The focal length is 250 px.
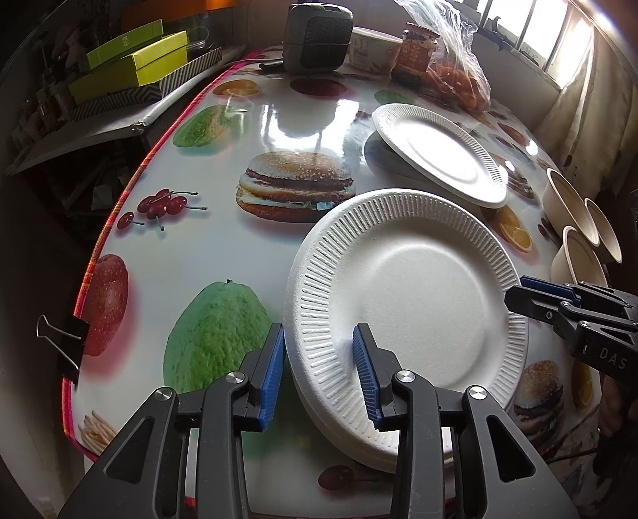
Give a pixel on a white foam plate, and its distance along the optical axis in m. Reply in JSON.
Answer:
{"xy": [410, 303], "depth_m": 0.142}

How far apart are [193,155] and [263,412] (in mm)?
224

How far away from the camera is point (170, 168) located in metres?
0.187

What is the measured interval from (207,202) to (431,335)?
184mm

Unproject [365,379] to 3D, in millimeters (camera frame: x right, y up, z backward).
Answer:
(19, -43, -87)

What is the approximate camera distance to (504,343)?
5.08 inches

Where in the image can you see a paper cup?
[373,48]

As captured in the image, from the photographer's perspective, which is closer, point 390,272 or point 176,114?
point 390,272

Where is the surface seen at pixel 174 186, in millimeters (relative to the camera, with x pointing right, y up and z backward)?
(-124, 71, -177)

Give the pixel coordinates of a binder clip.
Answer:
(64, 343)

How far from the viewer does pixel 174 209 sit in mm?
167

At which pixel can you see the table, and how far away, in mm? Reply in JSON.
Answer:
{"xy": [239, 260], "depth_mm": 155}

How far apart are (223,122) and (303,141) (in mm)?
98

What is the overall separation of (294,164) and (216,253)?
0.104 m

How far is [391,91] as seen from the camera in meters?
0.313

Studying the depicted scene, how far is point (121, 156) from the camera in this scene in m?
0.467

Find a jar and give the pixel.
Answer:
(419, 48)

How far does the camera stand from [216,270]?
0.491 ft

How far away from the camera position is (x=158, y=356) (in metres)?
0.121

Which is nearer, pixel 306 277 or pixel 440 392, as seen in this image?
pixel 440 392

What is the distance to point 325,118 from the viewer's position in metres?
0.240

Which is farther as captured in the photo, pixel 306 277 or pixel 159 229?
pixel 159 229
